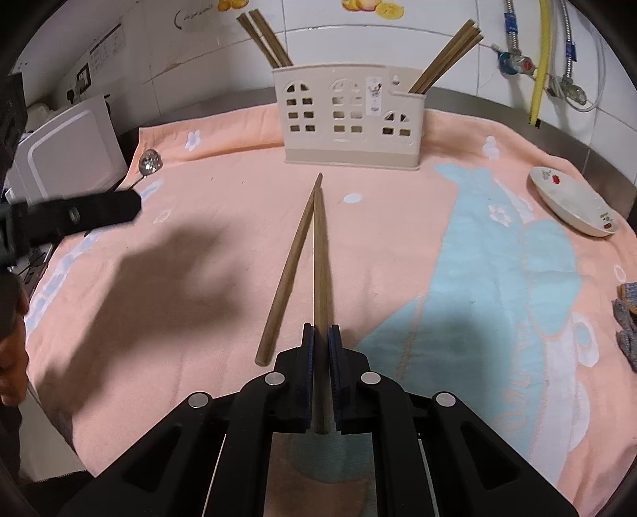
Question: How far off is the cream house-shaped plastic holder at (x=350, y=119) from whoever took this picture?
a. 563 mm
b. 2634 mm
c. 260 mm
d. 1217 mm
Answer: c

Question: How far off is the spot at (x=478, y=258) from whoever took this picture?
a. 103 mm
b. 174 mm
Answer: b

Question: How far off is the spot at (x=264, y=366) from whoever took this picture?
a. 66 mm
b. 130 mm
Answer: b

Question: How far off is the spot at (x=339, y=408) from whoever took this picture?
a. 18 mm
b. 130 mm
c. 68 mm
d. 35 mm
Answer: c

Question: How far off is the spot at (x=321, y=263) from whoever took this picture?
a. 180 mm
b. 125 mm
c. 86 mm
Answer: a

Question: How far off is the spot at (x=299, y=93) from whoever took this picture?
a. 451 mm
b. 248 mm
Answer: b

